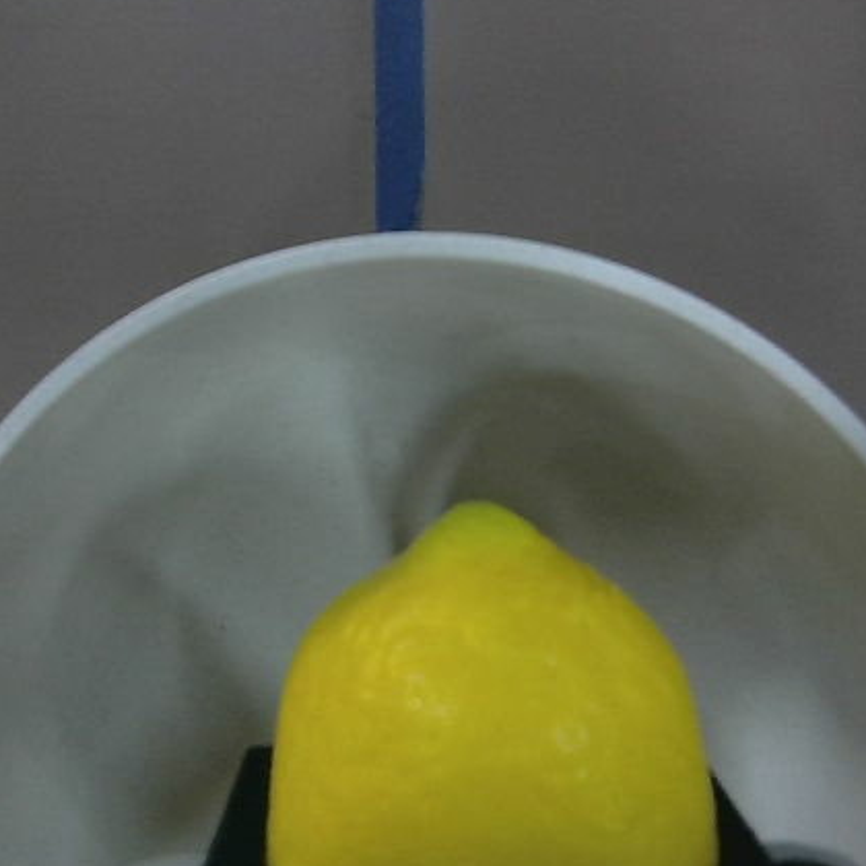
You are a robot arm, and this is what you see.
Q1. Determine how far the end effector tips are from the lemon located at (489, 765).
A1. About 0.051 m.

